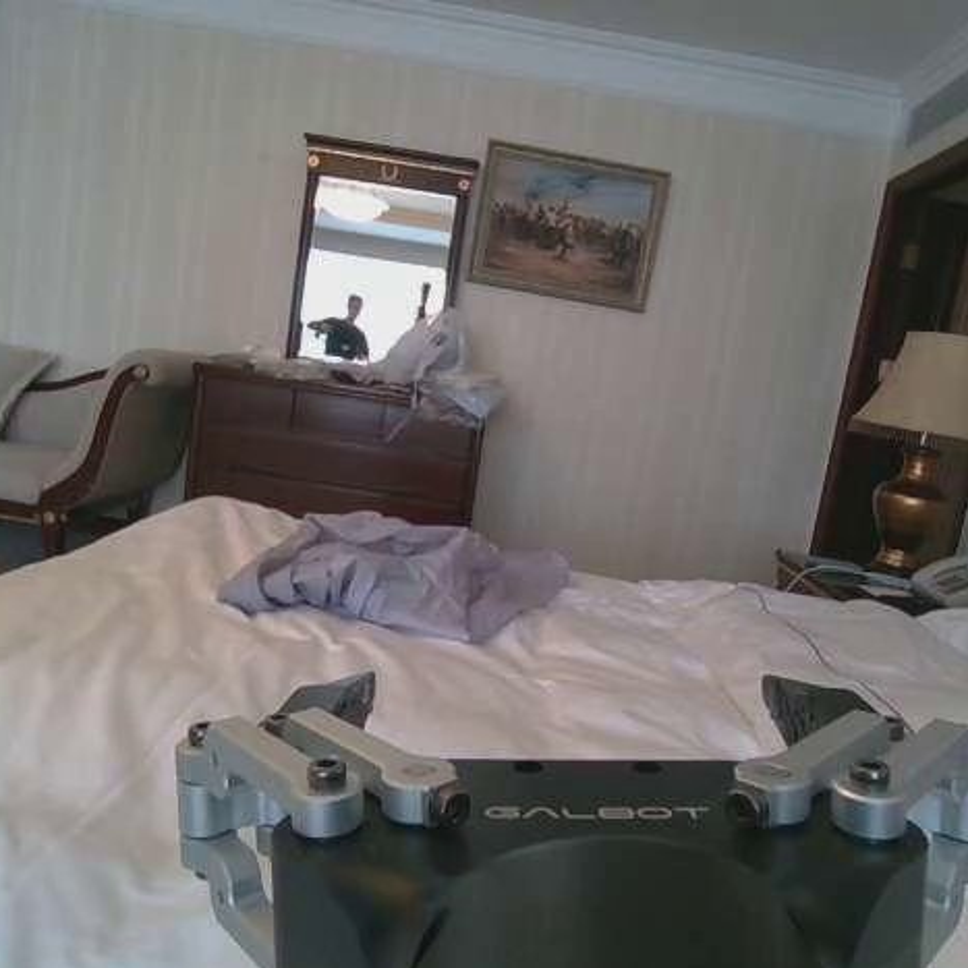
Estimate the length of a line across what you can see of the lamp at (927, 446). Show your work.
Real size ≈ 58.1 cm
Edges: (915, 331), (937, 527)
Apparent size = √((937 − 915)² + (527 − 331)²) = 197 px
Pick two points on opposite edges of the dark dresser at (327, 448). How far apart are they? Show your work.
Real size ≈ 112.8 cm
Edges: (193, 431), (477, 468)
Apparent size = √((477 − 193)² + (468 − 431)²) = 286 px
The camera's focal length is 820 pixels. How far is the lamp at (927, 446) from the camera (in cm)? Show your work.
Depth = focal length × real size / apparent size = 820 × 58.1 / 197 = 241.8 cm
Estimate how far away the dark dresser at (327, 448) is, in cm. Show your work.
Depth = focal length × real size / apparent size = 820 × 112.8 / 286 = 323.4 cm
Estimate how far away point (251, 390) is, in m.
3.178
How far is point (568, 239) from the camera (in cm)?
355.2
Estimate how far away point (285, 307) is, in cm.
359.5
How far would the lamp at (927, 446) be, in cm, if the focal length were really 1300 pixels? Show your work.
Depth = focal length × real size / apparent size = 1300 × 58.1 / 197 = 383.4 cm
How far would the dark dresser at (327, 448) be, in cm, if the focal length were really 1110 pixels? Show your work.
Depth = focal length × real size / apparent size = 1110 × 112.8 / 286 = 437.8 cm
